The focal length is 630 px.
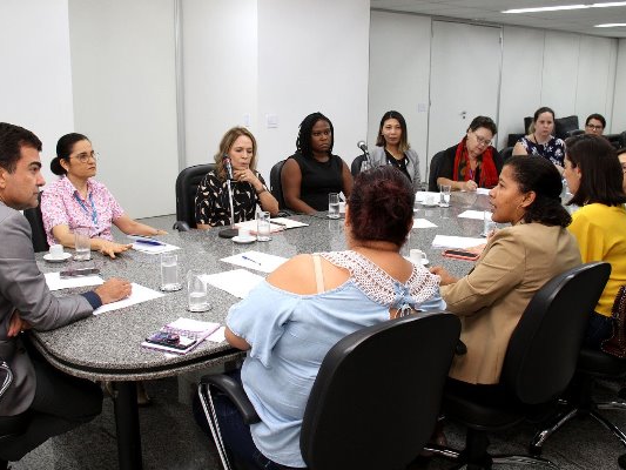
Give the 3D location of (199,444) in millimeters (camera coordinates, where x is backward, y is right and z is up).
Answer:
(-2566, -461, -848)

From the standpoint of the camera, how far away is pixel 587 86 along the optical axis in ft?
41.7

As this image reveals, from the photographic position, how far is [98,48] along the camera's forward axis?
6150 mm

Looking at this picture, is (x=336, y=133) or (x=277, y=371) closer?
(x=277, y=371)

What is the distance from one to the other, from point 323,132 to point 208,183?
97cm

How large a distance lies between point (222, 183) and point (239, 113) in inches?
108

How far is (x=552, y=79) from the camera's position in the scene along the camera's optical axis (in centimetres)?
1171

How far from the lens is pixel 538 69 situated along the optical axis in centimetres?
1134

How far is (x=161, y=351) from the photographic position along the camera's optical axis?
67.8 inches

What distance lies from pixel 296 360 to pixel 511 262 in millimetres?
817

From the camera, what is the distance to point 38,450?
248cm

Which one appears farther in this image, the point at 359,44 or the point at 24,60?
the point at 359,44

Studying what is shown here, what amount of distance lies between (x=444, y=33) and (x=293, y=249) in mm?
7538

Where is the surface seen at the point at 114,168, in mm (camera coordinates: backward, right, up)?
(-6533, -2044, 683)

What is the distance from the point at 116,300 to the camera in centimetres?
209

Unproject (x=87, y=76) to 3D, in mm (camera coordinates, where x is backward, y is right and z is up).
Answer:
(-6139, -2182, 1528)

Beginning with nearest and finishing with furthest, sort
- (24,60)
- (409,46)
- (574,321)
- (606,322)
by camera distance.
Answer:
1. (574,321)
2. (606,322)
3. (24,60)
4. (409,46)

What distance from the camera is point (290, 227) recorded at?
3.39m

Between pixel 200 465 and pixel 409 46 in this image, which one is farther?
pixel 409 46

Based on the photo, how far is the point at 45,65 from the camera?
446 centimetres

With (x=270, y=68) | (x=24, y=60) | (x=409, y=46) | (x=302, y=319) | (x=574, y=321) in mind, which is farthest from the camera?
(x=409, y=46)

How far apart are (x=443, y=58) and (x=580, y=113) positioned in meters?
4.64

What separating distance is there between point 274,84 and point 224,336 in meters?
4.64
